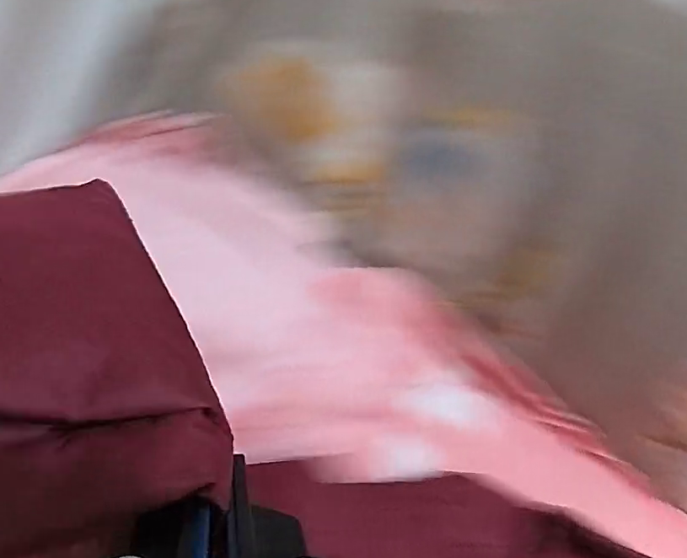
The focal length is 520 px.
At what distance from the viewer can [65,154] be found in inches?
14.99

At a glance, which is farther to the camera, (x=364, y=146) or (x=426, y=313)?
(x=426, y=313)

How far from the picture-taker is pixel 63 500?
0.268 ft

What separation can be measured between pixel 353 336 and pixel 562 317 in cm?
23.0

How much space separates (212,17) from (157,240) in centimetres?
22.7

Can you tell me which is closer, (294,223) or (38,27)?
(38,27)

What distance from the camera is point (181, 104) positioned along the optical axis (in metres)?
0.482

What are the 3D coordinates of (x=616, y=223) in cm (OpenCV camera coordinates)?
(26.3, -5.7, 44.2)

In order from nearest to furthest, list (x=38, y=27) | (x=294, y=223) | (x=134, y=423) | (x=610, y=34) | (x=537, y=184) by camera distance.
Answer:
(x=134, y=423) < (x=38, y=27) < (x=610, y=34) < (x=537, y=184) < (x=294, y=223)

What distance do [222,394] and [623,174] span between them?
1.293 ft

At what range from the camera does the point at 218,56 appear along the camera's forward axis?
451 millimetres

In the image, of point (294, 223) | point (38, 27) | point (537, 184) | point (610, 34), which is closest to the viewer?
point (38, 27)

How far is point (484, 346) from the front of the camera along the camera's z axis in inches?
21.95

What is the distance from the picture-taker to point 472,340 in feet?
1.824

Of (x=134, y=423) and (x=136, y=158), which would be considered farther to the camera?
(x=136, y=158)

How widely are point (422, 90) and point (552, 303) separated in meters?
0.245

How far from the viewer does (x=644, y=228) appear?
43.3cm

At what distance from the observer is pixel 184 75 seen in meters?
0.464

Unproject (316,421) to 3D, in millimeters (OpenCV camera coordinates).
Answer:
(-18, 105, 376)

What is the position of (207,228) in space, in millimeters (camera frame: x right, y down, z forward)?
(-108, -41, 407)

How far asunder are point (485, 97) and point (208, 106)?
0.867ft

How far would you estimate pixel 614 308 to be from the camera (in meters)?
0.480

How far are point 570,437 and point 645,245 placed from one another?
24.5cm
